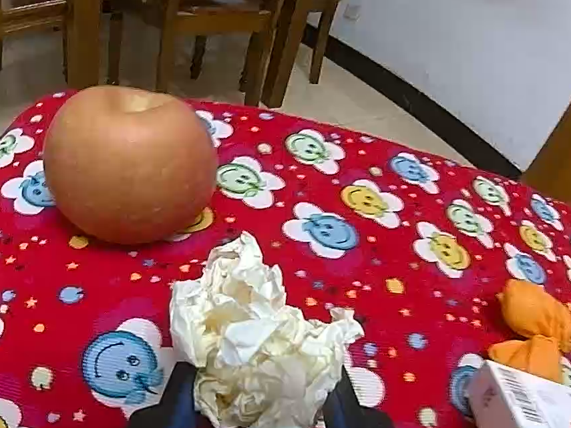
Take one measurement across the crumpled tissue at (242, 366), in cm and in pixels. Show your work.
Actual size ~ 3.7 cm
Opposite edges: (205, 417), (289, 305)
Apparent size = sqrt((289 - 205)**2 + (417 - 305)**2) = 140 px
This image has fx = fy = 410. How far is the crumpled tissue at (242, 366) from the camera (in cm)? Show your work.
Distance = focal length * actual size / apparent size = 410 * 3.7 / 140 = 10.8 cm
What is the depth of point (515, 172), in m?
1.43
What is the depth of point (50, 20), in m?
0.78
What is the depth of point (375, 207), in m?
0.23
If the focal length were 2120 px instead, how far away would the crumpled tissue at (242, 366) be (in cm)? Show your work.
Distance = focal length * actual size / apparent size = 2120 * 3.7 / 140 = 56.0 cm
